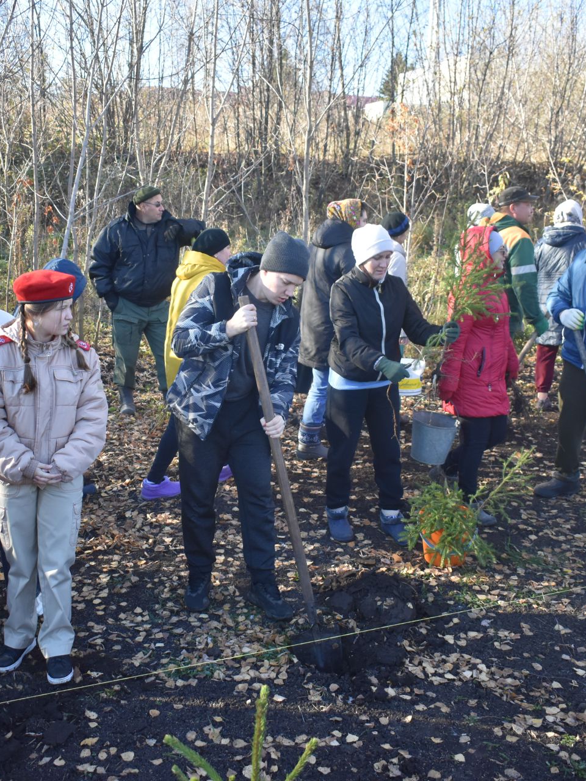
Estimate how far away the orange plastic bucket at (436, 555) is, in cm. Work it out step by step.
Edges: (423, 556), (464, 556)
True size: about 24.2 cm
Apparent size = 464 - 423 = 41 px
Focal length: about 740 px
Depth = focal length * true size / apparent size = 740 * 24.2 / 41 = 436.8 cm
